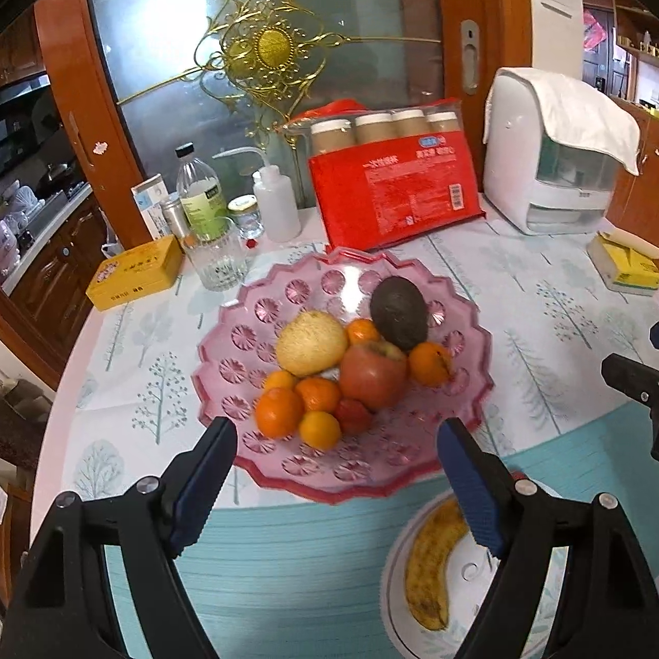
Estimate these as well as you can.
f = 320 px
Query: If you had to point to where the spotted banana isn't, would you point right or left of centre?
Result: left
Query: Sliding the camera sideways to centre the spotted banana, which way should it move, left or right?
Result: right
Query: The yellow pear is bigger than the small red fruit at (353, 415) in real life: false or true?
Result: true
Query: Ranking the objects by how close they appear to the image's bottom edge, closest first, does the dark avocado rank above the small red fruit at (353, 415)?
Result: no
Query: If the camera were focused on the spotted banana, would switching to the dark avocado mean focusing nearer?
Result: no
